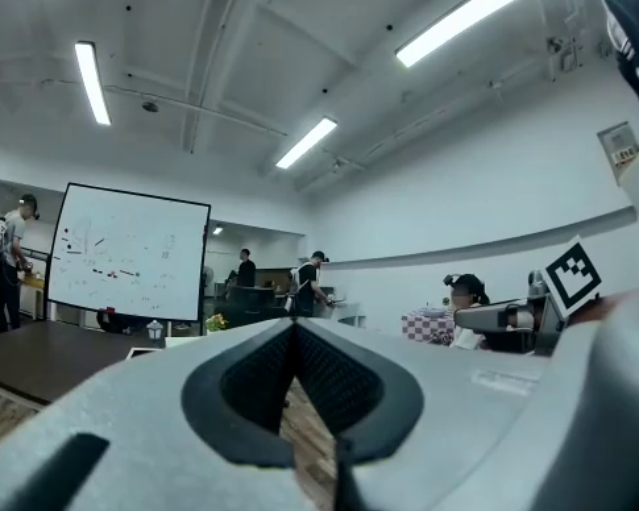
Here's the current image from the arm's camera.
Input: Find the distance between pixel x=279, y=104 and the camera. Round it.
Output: approx. 223 centimetres
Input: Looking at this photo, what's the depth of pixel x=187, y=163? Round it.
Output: approx. 285 centimetres
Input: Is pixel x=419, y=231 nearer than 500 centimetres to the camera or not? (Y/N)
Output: Y
